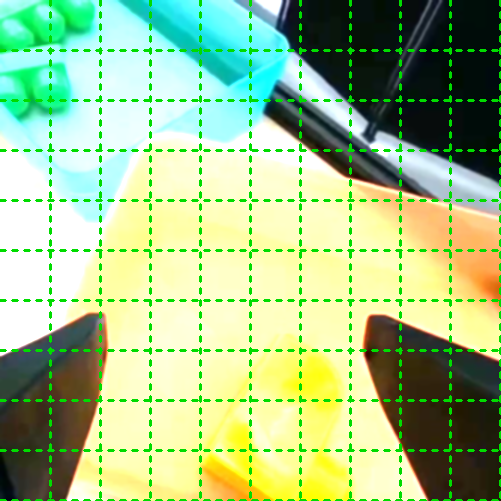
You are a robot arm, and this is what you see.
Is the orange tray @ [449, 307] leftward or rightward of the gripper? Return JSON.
{"value": "right"}
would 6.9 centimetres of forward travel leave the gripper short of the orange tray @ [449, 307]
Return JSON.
{"value": true}
